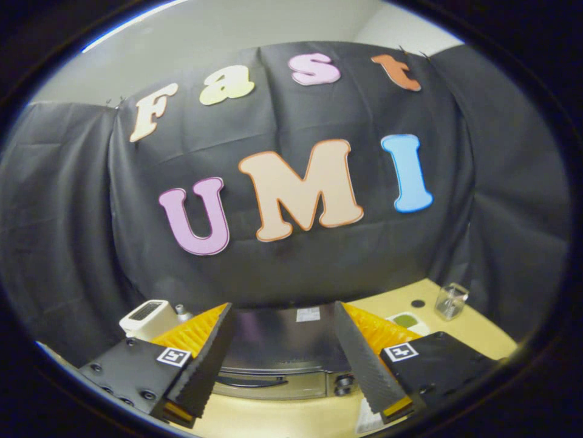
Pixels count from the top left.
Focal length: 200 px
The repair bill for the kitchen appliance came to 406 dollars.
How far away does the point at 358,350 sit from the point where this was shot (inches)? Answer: roughly 3 in
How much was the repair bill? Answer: The repair bill was 406 dollars.
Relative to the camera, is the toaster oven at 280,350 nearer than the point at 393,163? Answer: yes
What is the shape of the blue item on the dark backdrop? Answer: It is shaped like the capital letter I.
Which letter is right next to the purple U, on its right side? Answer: The large letter M is just to the right of the purple U.
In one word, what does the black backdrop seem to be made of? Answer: Fabric
